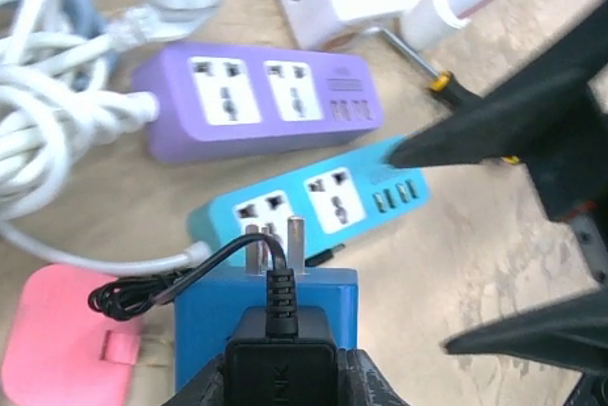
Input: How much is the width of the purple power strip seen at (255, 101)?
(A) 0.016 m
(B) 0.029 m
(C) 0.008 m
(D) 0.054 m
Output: (D)
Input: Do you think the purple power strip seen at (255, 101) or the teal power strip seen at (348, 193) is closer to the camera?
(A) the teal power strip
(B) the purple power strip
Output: (B)
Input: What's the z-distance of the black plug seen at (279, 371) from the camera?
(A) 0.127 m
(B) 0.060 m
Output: (A)
